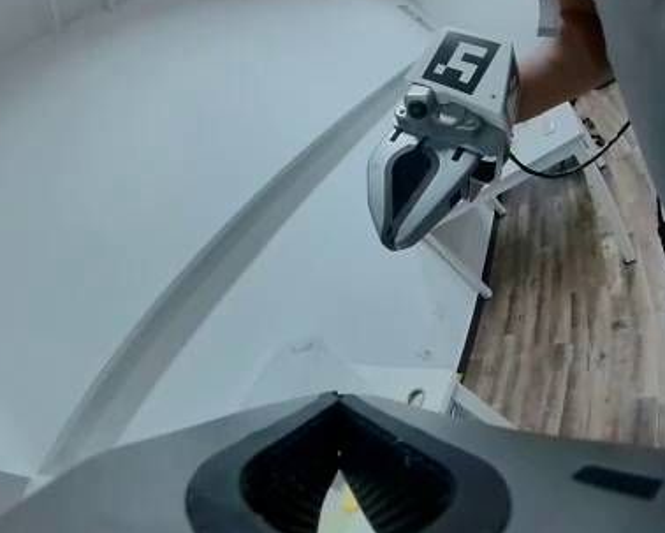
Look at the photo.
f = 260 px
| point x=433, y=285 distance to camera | 1454 millimetres. |
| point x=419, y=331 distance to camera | 1324 millimetres. |
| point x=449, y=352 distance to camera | 1377 millimetres. |
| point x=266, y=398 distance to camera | 915 millimetres. |
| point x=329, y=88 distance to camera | 1339 millimetres. |
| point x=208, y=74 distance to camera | 1031 millimetres. |
